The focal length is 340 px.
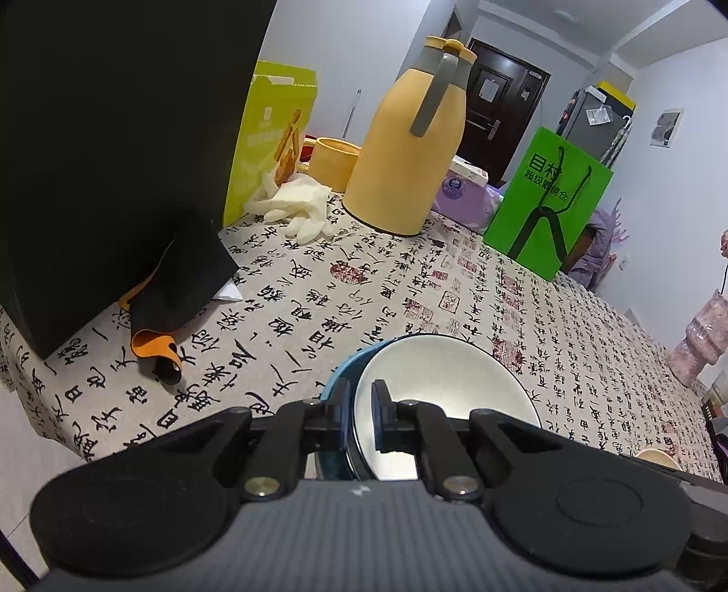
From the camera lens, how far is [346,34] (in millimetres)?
2255

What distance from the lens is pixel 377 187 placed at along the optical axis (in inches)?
19.45

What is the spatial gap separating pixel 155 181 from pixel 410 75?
0.387m

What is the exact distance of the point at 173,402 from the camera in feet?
0.671

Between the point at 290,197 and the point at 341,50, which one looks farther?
the point at 341,50

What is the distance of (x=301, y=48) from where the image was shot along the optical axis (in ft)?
7.933

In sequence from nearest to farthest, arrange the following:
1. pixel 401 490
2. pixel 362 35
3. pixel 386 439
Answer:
pixel 401 490, pixel 386 439, pixel 362 35

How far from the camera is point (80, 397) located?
0.559ft

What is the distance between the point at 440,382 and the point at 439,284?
28.9cm

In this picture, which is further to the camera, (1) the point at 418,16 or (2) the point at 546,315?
(1) the point at 418,16

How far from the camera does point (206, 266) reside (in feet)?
0.937

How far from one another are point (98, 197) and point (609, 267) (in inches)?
98.38

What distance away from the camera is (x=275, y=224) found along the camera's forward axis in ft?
1.402

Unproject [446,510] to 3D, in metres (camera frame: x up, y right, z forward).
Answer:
(-0.038, 0.016, 0.053)

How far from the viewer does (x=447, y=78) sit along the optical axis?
0.356 m

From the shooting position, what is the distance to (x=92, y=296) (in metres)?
0.212

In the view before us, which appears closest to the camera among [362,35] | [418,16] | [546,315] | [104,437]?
[104,437]

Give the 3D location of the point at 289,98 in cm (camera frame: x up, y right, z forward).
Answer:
(27.0, -9.7, 38.4)

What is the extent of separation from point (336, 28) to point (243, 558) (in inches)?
129.40

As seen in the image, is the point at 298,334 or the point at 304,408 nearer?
the point at 304,408

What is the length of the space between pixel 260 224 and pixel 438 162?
27.6 centimetres

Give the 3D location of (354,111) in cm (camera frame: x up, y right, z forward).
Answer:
(164.9, -7.2, 261.0)

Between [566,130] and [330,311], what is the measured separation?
3.240 m
